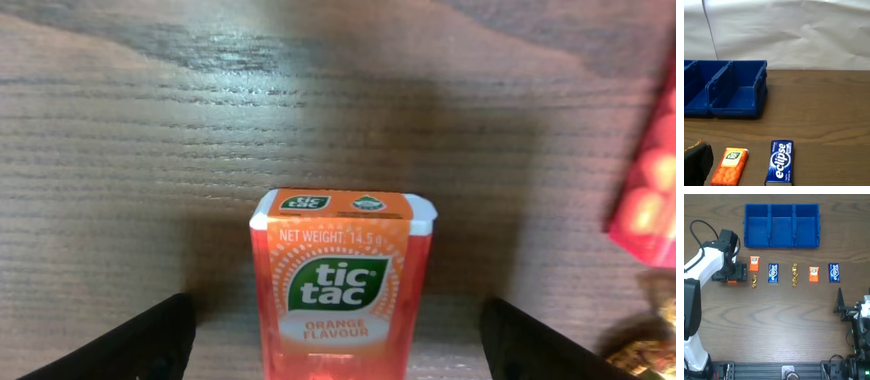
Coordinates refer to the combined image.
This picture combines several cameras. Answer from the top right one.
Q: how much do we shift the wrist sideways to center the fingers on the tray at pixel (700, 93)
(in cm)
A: 25.8 cm left
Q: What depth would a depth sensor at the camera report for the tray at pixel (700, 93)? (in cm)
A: about 46.2 cm
